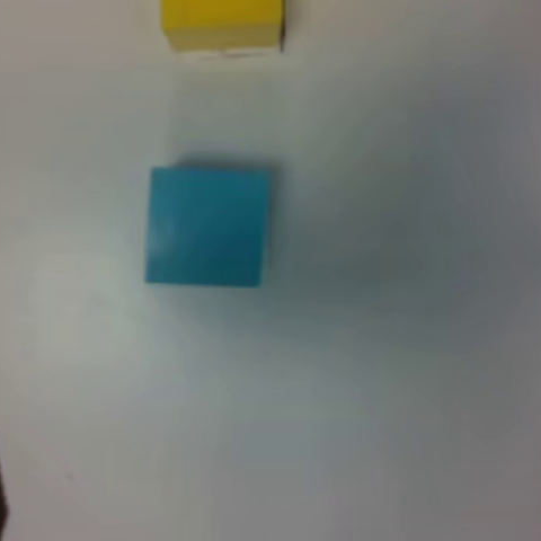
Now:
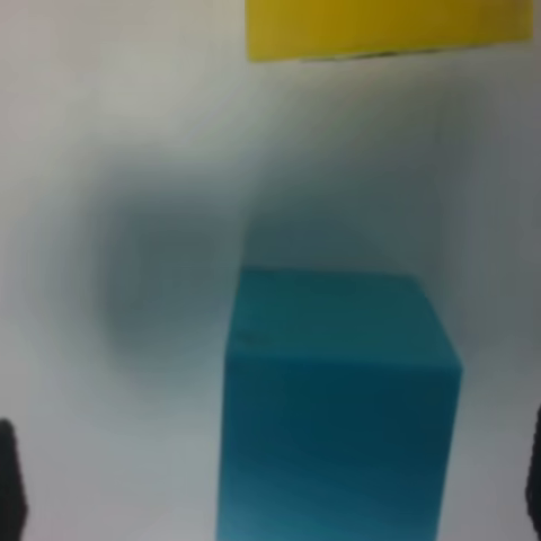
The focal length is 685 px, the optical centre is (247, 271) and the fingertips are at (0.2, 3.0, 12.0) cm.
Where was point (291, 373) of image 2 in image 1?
[186, 184]
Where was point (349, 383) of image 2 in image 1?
[215, 189]
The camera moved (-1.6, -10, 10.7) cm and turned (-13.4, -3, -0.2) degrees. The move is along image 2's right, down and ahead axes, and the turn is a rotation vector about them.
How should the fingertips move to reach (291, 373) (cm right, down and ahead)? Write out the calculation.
Match in image 1: (186, 184)
Lens distortion: small
Without the rotation = (186, 184) rotated by (13.4, 3, 0.2) degrees = (220, 13)
Parallax in y = 13 − 373 = -360 px
Pixels from centre = 13 − 271 = -258 px
Depth = (focal length × move down − pixels from centre × move ahead) / parallax = (685 × (-10) − (-258) × 10.7) / (-360) = (-6850 − (-2760.6)) / (-360) = -4089.4 / (-360) = 11.4 cm
Right of the camera = (x − centre x) × depth / focal length = (291 − 247) × 11.4 / 685 = 0.7 cm
Down from the camera = (y − centre y) × depth / focal length = (373 − 271) × 11.4 / 685 = 1.7 cm
Offset = (right, down, depth) − fingertips = (0.7, 1.7, 11.4) − (0.2, 3.0, 12.0) = (0.5, -1.3, -0.6) cm
Between the fingers? maybe
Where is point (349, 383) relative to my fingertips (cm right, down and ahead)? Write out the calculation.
Match in image 1: (215, 189)
Lens distortion: small
Without the rotation = (215, 189) rotated by (13.4, 3, 0.2) degrees = (251, 19)
Parallax in y = 19 − 383 = -364 px
Pixels from centre = 19 − 271 = -252 px
Depth = (focal length × move down − pixels from centre × move ahead) / parallax = (685 × (-10) − (-252) × 10.7) / (-364) = (-6850 − (-2696.4)) / (-364) = -4153.6 / (-364) = 11.4 cm
Right of the camera = (x − centre x) × depth / focal length = (349 − 247) × 11.4 / 685 = 1.7 cm
Down from the camera = (y − centre y) × depth / focal length = (383 − 271) × 11.4 / 685 = 1.9 cm
Offset = (right, down, depth) − fingertips = (1.7, 1.9, 11.4) − (0.2, 3.0, 12.0) = (1.5, -1.1, -0.6) cm
Between the fingers? maybe
